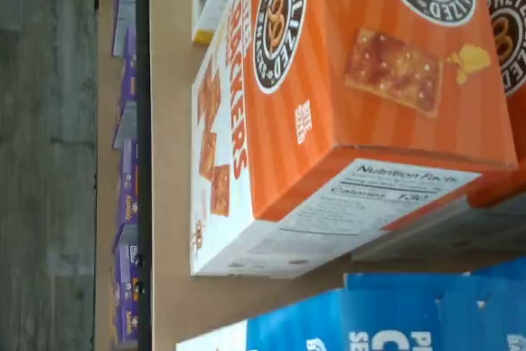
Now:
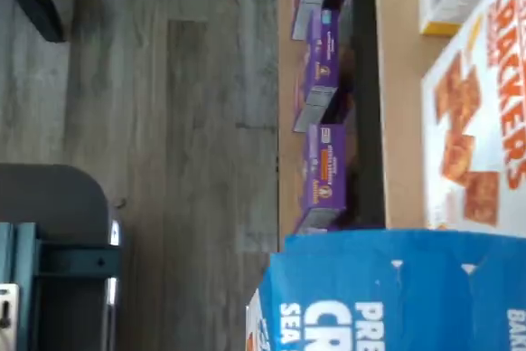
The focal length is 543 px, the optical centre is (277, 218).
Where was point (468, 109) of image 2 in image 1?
[214, 108]
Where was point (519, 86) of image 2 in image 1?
[241, 81]
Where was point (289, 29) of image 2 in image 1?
[110, 44]
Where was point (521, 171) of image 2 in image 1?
[241, 160]
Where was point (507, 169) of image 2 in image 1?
[234, 160]
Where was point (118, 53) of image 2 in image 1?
out of view
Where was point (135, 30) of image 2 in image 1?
out of view
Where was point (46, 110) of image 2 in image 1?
out of view
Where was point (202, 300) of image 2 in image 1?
[5, 330]
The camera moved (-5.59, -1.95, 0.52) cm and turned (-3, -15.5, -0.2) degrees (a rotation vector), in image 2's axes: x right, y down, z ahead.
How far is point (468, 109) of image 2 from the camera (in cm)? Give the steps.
In image 1: (214, 108)
Lens distortion: small
With the camera's turn undone = (214, 108) rotated by (3, 15.5, 0.2) degrees = (362, 77)
Shift in x = 362 − 468 = -106 px
Pixels from centre = 362 − 277 = 85 px
Depth = (focal length × move right − pixels from centre × move ahead) / shift = (543 × (-5.59) − 85 × 0.52) / (-106) = (-3035.37 − 44.2) / (-106) = -3079.57 / (-106) = 29.1 cm
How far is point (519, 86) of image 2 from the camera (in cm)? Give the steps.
In image 1: (241, 81)
Lens distortion: small
With the camera's turn undone = (241, 81) rotated by (3, 15.5, 0.2) degrees = (391, 47)
Shift in x = 391 − 519 = -128 px
Pixels from centre = 391 − 277 = 114 px
Depth = (focal length × move right − pixels from centre × move ahead) / shift = (543 × (-5.59) − 114 × 0.52) / (-128) = (-3035.37 − 59.28) / (-128) = -3094.65 / (-128) = 24.2 cm
